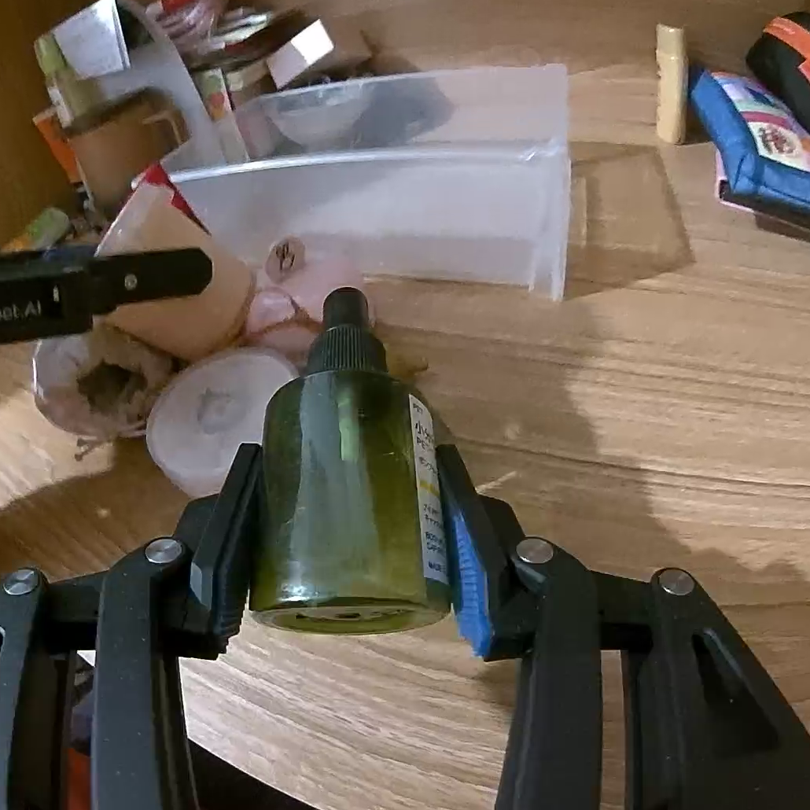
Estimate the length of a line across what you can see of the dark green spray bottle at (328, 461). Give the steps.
True size ≈ 3.7 cm
Edges: (262, 455), (438, 471)
Size in pixels = √((438 − 262)² + (471 − 455)²) = 177 px
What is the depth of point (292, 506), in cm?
8.7
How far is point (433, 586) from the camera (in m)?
0.079
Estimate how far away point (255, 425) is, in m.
0.168
